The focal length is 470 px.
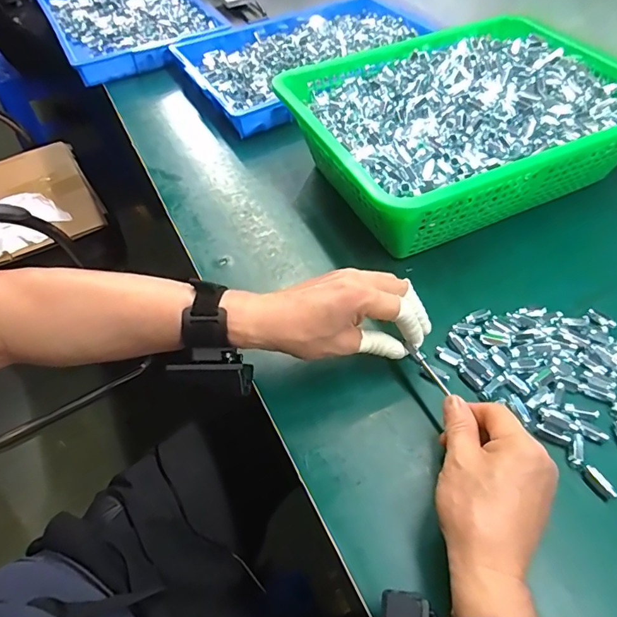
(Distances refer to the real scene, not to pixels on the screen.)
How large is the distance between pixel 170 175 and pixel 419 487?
0.52m

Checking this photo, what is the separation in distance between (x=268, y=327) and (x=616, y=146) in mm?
446

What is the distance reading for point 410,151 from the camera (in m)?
0.49

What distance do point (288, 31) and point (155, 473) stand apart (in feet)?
2.62

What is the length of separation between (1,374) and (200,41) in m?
1.01

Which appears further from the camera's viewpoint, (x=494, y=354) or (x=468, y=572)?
(x=494, y=354)

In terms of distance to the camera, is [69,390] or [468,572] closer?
[468,572]

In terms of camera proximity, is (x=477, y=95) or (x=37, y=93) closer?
(x=477, y=95)

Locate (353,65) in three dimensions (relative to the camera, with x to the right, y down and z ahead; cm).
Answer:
(6.0, -32.1, 61.3)

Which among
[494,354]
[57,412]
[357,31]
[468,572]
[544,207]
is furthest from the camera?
[57,412]

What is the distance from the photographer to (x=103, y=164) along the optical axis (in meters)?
2.01

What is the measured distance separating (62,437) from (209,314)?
1.13 m

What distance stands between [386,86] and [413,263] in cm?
24.4

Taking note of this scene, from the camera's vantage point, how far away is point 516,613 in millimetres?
258

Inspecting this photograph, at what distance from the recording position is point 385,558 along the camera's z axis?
331 mm

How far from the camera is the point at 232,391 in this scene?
53.21 inches

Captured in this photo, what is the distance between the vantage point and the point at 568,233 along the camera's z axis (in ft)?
1.74

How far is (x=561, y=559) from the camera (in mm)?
338

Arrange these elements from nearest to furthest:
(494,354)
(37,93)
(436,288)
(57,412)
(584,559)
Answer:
(584,559), (494,354), (436,288), (57,412), (37,93)

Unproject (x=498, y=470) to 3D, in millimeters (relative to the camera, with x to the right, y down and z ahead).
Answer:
(125, 106, 298)

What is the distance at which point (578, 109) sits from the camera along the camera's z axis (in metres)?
0.52

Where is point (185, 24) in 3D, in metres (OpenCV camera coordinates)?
(-0.237, -0.554, 0.924)

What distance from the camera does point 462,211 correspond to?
47.5cm
